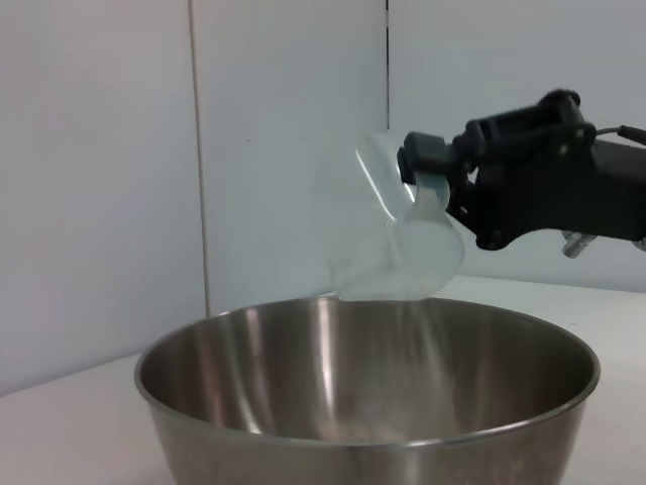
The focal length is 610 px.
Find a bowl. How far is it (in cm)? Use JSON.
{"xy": [362, 403], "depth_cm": 38.1}
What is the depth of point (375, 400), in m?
0.38
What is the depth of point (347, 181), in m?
0.88
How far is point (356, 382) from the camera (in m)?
0.38
